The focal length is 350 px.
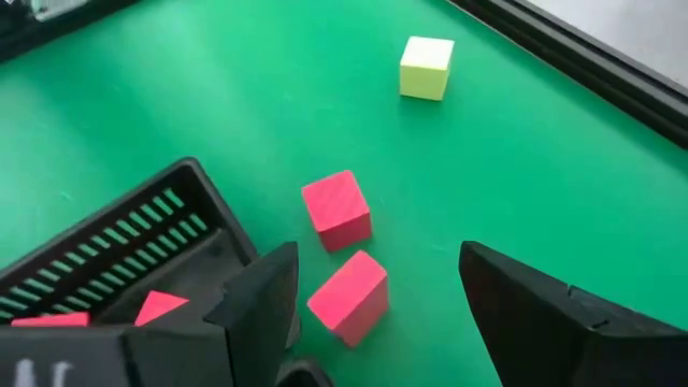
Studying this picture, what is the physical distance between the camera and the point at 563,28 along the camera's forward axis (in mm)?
239

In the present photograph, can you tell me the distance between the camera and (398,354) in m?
0.17

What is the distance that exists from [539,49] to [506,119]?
0.227ft

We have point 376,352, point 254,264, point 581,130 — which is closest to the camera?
point 254,264

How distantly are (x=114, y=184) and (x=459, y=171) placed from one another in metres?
0.24

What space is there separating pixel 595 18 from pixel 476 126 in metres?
0.14

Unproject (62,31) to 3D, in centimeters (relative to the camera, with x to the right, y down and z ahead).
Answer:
(-28.9, -16.7, 34.8)

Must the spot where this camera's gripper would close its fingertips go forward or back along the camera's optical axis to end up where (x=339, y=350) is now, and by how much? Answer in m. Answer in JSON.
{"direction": "forward", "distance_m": 0.063}

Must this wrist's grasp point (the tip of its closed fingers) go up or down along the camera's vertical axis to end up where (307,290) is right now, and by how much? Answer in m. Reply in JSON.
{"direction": "down", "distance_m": 0.033}

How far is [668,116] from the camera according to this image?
20.4cm

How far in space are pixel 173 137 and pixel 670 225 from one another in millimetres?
317

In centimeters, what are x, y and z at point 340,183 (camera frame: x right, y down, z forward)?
(-0.4, -0.7, 18.5)

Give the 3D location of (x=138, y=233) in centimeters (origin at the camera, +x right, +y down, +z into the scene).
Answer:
(-11.4, 2.0, 18.6)

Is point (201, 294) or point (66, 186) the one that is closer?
point (201, 294)

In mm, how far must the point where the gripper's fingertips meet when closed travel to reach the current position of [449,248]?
94

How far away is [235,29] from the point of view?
317 millimetres

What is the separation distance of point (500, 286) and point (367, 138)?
168mm

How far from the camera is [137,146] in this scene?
10.17 inches

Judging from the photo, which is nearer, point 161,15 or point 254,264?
point 254,264

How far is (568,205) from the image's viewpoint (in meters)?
0.19

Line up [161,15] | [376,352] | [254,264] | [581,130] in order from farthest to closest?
[161,15] → [581,130] → [376,352] → [254,264]

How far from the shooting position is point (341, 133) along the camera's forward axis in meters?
0.24

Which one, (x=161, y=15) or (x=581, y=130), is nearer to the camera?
(x=581, y=130)

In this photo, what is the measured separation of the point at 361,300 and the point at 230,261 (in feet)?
0.33

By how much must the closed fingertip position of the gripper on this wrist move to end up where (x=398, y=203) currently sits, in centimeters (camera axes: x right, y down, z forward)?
(2.0, -1.4, 9.9)

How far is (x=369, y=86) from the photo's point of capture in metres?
0.26

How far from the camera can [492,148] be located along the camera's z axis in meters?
0.22
